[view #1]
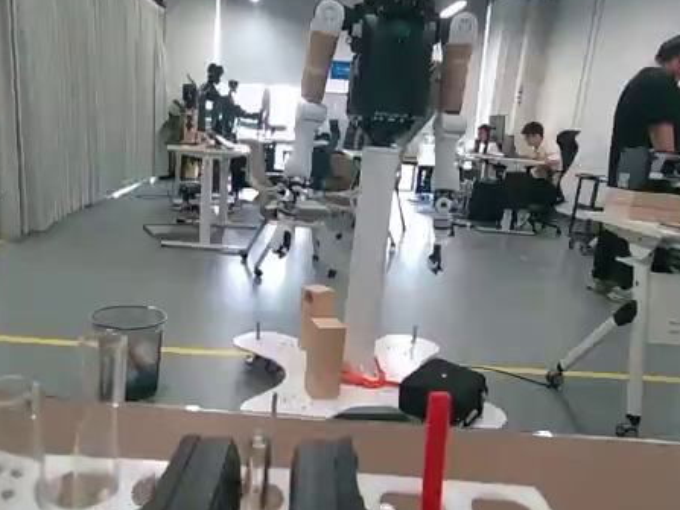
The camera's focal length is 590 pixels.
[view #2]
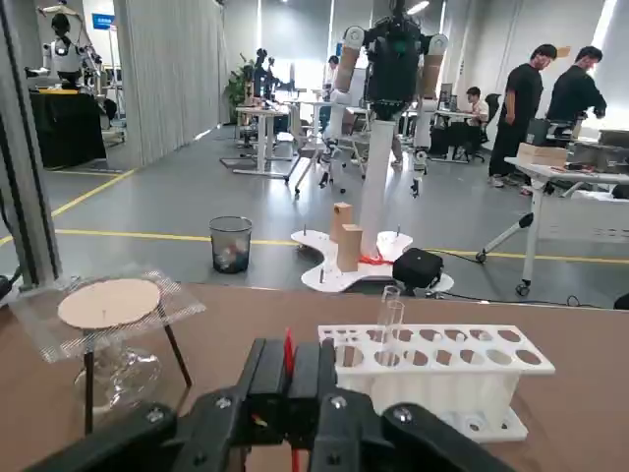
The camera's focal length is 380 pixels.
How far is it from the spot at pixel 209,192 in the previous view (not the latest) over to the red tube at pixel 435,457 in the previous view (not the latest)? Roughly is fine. Estimated: 4.4 m.
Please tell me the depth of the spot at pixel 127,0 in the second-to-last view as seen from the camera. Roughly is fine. Its depth is about 6.4 m.
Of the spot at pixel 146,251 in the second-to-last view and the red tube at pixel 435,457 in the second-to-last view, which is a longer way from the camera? It's the spot at pixel 146,251 in the second-to-last view.
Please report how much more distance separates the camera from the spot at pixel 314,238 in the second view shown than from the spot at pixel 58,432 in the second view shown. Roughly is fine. Just about 2.2 m.
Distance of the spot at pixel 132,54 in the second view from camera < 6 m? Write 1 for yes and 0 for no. 1
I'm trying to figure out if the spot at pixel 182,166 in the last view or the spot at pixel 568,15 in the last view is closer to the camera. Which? Going with the spot at pixel 182,166 in the last view.
